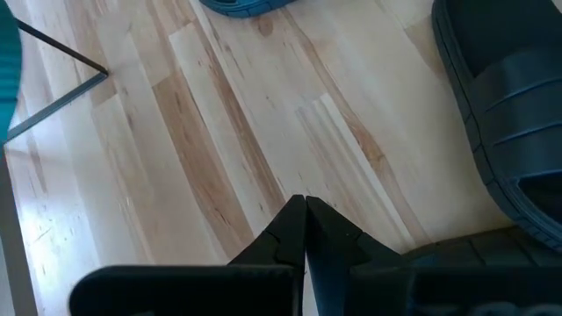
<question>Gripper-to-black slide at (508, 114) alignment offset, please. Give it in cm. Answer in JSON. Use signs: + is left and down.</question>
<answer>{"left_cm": -13.0, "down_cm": -2.3}</answer>
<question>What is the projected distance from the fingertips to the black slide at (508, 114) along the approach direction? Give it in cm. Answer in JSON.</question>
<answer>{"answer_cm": 7.8}</answer>
